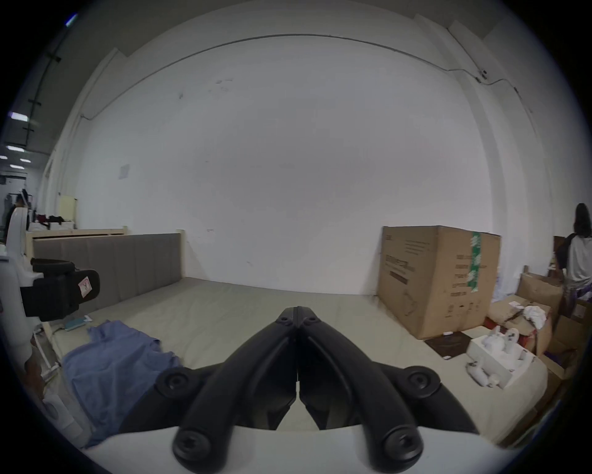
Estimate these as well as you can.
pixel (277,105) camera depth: 45 in
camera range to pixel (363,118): 43 in
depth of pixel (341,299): 41 in
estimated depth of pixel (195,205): 48 in
